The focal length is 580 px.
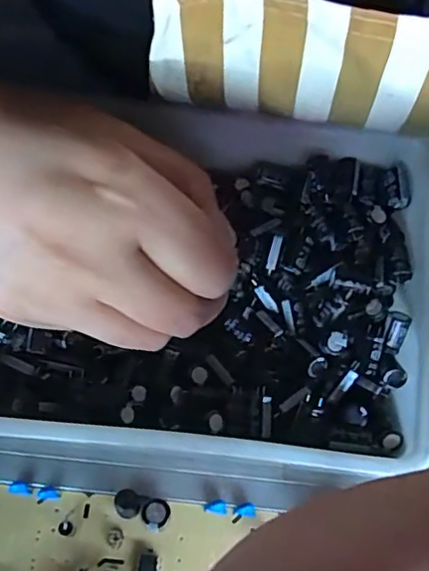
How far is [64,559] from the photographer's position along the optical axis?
20.0 cm

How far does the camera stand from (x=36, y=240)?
18.3 centimetres

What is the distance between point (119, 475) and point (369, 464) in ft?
0.312

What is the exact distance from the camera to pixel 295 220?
27.4 cm

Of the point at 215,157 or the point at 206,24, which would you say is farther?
the point at 215,157

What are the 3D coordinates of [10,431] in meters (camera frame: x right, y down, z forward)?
(-0.079, 0.056, 0.218)

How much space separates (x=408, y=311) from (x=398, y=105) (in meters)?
0.088

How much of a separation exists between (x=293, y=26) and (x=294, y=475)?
158 mm

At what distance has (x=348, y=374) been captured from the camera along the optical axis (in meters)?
0.241

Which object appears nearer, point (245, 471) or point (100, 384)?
point (245, 471)

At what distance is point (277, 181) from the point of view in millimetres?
280

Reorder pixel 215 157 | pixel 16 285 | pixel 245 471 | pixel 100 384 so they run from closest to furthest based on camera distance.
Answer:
pixel 16 285 < pixel 245 471 < pixel 100 384 < pixel 215 157

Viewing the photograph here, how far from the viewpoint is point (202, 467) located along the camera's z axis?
0.216 metres

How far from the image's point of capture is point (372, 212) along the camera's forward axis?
265 mm

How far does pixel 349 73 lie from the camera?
0.684 feet

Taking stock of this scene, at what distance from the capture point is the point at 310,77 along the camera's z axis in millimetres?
217

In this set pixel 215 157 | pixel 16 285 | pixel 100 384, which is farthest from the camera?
pixel 215 157

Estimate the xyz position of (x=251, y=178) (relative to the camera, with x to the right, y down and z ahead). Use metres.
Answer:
(0.018, -0.051, 0.289)

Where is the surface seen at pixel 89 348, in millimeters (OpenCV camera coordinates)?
(-55, 28, 251)

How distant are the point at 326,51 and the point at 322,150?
0.219ft

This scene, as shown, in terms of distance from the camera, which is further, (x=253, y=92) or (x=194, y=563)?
(x=253, y=92)

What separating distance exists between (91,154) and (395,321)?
14.3 centimetres

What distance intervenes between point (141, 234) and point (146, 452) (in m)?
0.086
